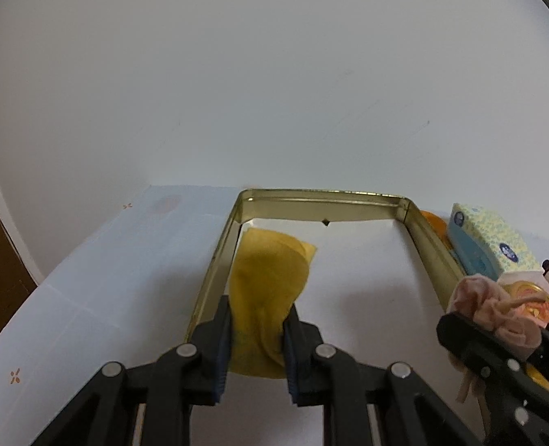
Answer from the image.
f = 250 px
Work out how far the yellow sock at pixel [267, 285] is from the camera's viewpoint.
0.090 m

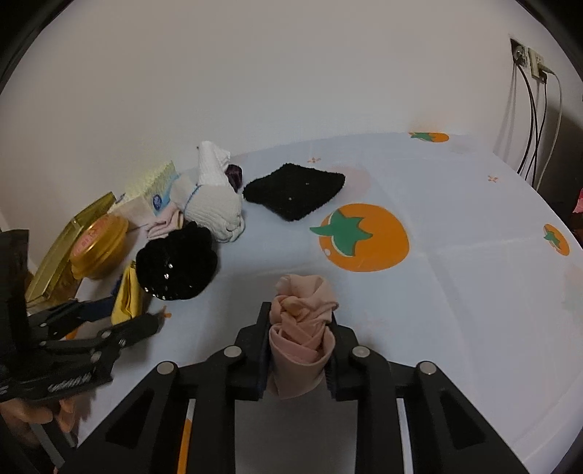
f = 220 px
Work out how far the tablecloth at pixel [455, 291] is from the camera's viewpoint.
0.133 m

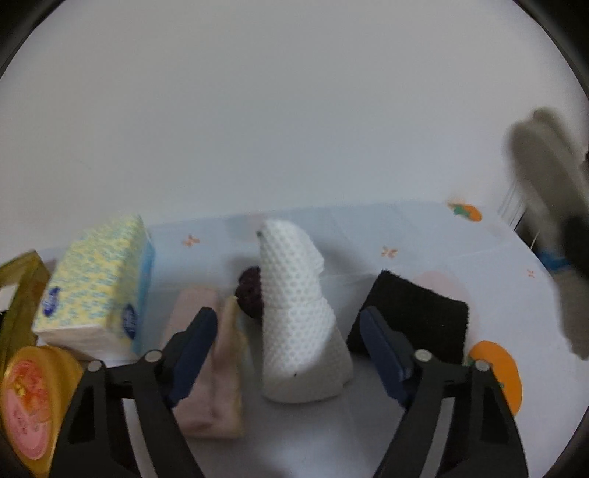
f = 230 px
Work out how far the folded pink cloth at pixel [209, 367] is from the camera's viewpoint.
0.113 m

